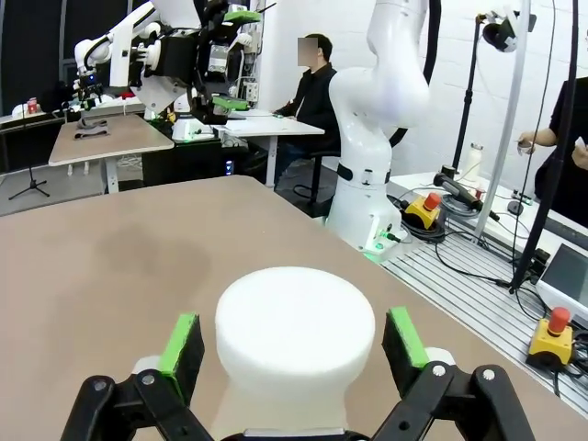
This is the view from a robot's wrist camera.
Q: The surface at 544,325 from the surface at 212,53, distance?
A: 0.658 meters
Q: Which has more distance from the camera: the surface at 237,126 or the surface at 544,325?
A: the surface at 237,126
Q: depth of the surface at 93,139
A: 1.473 meters
